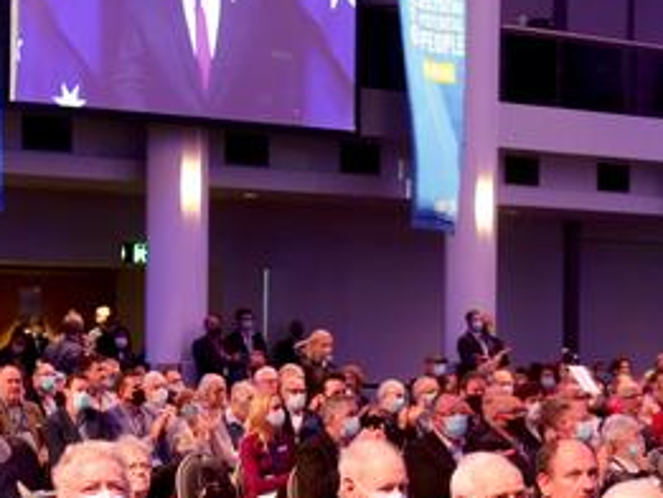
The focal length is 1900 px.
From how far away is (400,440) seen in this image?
42.6ft

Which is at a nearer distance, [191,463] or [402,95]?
[191,463]

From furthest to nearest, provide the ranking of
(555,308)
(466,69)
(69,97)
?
(555,308) > (466,69) > (69,97)

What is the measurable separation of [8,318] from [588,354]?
33.8ft

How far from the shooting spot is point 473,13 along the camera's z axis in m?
22.9

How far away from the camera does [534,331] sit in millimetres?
29874

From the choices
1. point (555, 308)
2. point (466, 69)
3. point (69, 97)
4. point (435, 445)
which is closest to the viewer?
point (435, 445)

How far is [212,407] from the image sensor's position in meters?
14.3

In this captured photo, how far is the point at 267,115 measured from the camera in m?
20.9

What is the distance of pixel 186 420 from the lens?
1442 centimetres

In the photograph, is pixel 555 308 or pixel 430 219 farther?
pixel 555 308

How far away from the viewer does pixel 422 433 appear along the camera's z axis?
36.5 feet

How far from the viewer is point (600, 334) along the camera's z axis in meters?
30.7

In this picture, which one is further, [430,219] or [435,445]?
[430,219]

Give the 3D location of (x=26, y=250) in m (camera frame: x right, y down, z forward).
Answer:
(-3.88, 0.02, 24.10)

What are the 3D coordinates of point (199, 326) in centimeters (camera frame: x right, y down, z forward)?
(-144, 85, 2074)

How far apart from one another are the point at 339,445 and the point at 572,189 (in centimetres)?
1407

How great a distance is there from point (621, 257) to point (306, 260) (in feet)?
21.2

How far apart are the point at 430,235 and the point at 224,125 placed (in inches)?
309

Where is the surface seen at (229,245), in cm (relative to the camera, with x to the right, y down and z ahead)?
(-141, -5, 2633)

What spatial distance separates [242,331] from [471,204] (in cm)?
353

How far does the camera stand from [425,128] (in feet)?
71.2

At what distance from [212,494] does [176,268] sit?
8430 millimetres
